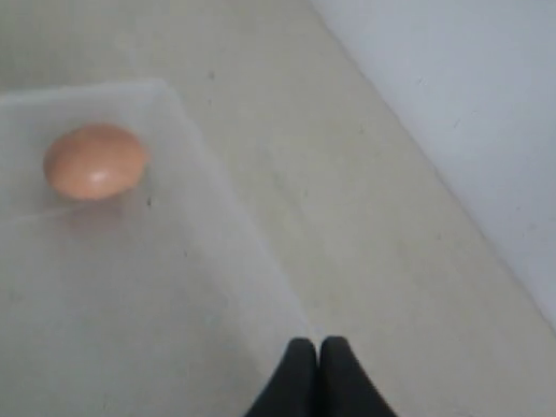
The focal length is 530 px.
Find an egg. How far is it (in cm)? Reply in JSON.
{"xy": [96, 161], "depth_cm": 29.7}
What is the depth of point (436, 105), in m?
0.472
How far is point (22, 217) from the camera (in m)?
0.308
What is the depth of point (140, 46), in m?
0.420
